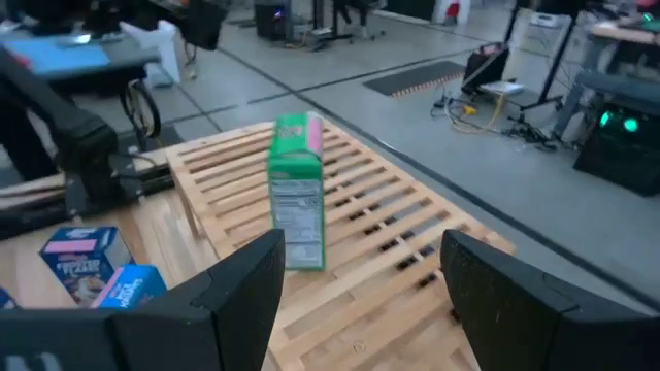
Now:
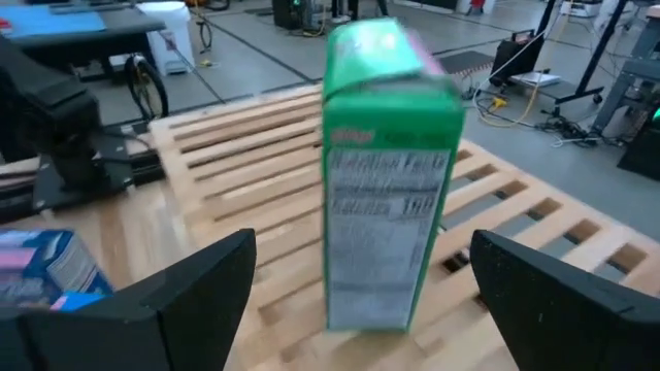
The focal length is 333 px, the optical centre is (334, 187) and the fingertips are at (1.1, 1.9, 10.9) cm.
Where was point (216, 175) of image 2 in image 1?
[215, 187]
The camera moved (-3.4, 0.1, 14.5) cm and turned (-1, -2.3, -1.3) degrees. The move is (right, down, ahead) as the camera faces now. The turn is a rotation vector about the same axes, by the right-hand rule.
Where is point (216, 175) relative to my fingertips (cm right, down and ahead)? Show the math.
Same point in image 1: (215, 187)
Lens distortion: small
Without the rotation = (215, 187) rotated by (1, 2.3, 1.3) degrees = (230, 179)
Disparity in x = 230 - 216 = 14 px
Pixels from centre = 230 - 334 = -104 px
Depth = (focal length * move right - pixels from centre * move ahead) / disparity = (333 * (-3.4) - (-104) * 14.5) / 14 = (-1132.2 - (-1508)) / 14 = 375.8 / 14 = 26.8 cm
Right of the camera = (x - centre x) * depth / focal length = (216 - 334) * 26.8 / 333 = -9.5 cm
Down from the camera = (y - centre y) * depth / focal length = (175 - 187) * 26.8 / 333 = -1.0 cm
From the fingertips = (right, down, depth) - fingertips = (-9.5, -1.0, 26.8) - (1.1, 1.9, 10.9) = (-10.6, -2.9, 15.9) cm
Would the fingertips close on that exact spot? no
